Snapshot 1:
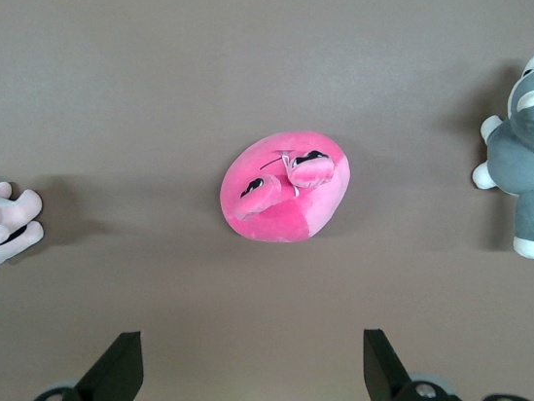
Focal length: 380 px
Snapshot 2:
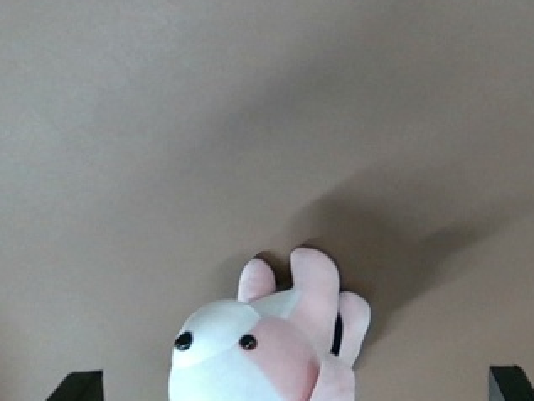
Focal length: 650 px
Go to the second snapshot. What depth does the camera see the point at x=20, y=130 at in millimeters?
555 mm
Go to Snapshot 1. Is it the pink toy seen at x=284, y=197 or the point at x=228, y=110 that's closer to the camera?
The pink toy seen at x=284, y=197
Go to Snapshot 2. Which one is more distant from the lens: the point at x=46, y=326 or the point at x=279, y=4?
The point at x=46, y=326
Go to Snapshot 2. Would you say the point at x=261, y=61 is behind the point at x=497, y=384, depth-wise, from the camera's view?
Yes
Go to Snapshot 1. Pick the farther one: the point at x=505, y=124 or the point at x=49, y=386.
The point at x=49, y=386
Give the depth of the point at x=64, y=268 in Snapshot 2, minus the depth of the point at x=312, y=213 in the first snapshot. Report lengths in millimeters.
143 mm
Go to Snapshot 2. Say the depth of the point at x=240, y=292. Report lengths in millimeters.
554 mm
